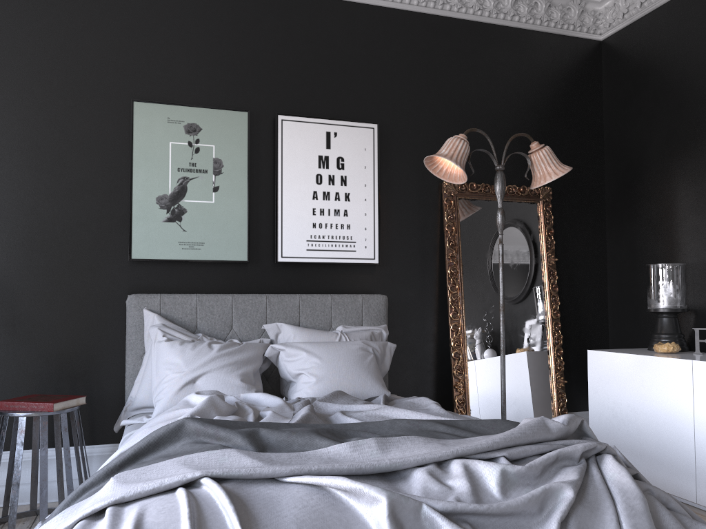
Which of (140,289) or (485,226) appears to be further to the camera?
(485,226)

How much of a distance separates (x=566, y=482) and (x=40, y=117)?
3.75 metres

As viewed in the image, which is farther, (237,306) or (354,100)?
(354,100)

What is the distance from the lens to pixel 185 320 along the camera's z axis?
398 centimetres

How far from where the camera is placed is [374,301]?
14.5 ft

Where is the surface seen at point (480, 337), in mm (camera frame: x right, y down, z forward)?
(982, 464, 4692)

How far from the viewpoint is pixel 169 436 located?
7.04ft

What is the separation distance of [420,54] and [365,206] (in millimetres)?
1320

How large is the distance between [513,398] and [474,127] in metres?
2.17

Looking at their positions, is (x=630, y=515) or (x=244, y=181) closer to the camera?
(x=630, y=515)

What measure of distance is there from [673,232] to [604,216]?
0.74 meters

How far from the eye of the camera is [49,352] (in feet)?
12.7

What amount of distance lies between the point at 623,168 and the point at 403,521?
14.0 feet

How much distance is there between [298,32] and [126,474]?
11.6 ft

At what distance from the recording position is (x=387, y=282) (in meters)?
4.62

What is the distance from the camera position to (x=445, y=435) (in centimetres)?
237

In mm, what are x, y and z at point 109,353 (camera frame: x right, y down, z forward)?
(-1591, 498, 3990)

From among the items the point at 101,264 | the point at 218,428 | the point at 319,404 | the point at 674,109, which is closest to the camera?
the point at 218,428

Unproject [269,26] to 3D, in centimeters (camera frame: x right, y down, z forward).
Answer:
(-60, -181, 443)

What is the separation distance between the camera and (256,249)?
4.32 metres

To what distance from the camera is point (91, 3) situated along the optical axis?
4.06 metres

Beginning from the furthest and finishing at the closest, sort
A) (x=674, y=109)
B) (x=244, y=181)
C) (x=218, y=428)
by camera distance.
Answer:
(x=674, y=109) → (x=244, y=181) → (x=218, y=428)

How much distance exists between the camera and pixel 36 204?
154 inches
